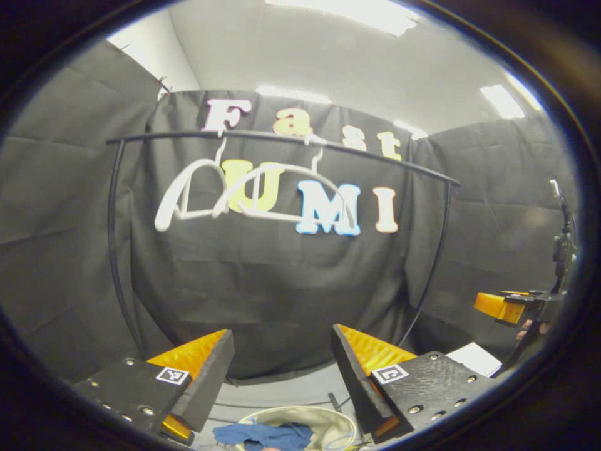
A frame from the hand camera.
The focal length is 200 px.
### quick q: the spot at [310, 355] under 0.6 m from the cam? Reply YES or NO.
NO

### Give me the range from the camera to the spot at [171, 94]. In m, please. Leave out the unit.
0.82

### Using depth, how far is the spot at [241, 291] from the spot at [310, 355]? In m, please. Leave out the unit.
0.69

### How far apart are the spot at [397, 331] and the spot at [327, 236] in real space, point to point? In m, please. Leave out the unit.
1.00

